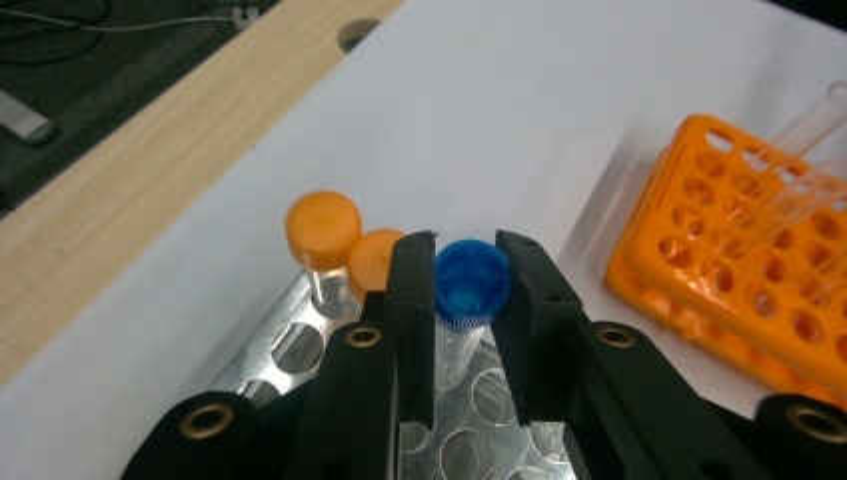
(1) Grasp planning: width of the orange cap at (324, 221) in cm?
Solution: 1.9
(2) distance from camera to the blue cap at (472, 265) in cm?
Solution: 9.4
